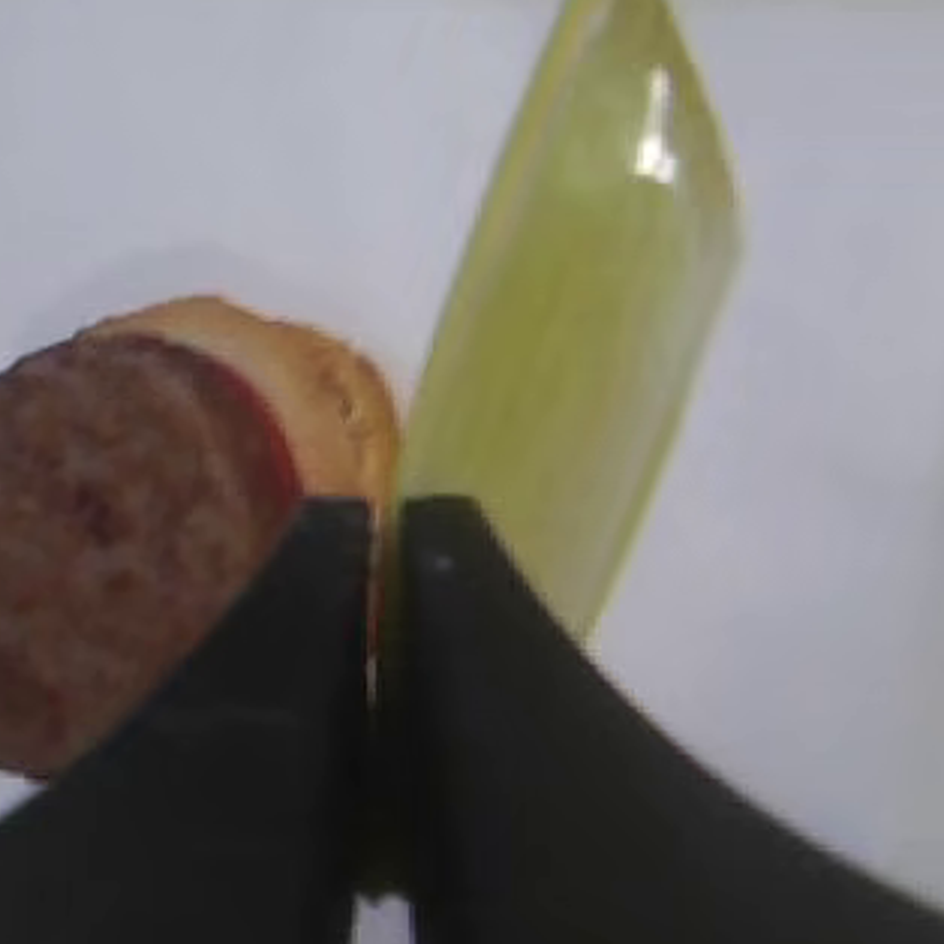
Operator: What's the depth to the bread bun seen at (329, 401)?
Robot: About 29.0 cm.
